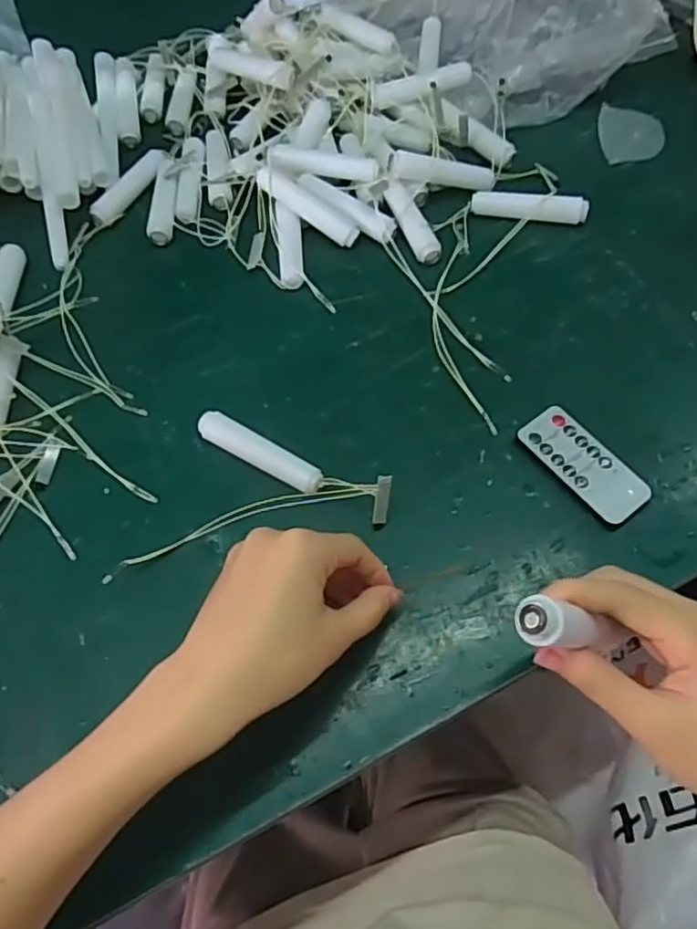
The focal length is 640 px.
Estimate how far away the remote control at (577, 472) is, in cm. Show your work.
Edge pixels: (534, 418), (635, 513)
True size across the view ≈ 8.8 cm
Apparent size = √((635 - 534)² + (513 - 418)²) = 139 px
Depth = focal length × true size / apparent size = 640 × 8.8 / 139 = 40.5 cm
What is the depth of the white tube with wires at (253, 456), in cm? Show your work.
Edge pixels: (103, 578), (387, 520)
True size across the view ≈ 18.0 cm
Apparent size = √((387 - 103)² + (578 - 520)²) = 290 px
Depth = focal length × true size / apparent size = 640 × 18.0 / 290 = 39.7 cm
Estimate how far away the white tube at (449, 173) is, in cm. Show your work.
Edge pixels: (390, 162), (494, 184)
True size across the view ≈ 8.5 cm
Apparent size = √((494 - 390)² + (184 - 162)²) = 106 px
Depth = focal length × true size / apparent size = 640 × 8.5 / 106 = 51.3 cm
